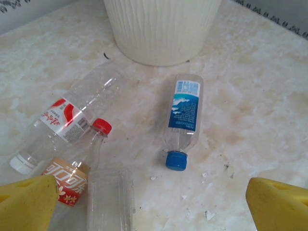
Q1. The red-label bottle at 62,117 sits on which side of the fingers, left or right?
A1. Left.

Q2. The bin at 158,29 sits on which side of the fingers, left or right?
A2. Right.

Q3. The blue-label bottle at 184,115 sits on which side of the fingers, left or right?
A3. Right.

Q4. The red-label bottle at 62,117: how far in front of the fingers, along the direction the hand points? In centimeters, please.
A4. 18.3 centimeters.

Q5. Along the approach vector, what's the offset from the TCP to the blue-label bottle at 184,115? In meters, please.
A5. 0.190 meters.

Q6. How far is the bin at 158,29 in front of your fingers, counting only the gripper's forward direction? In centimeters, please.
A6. 28.0 centimeters.

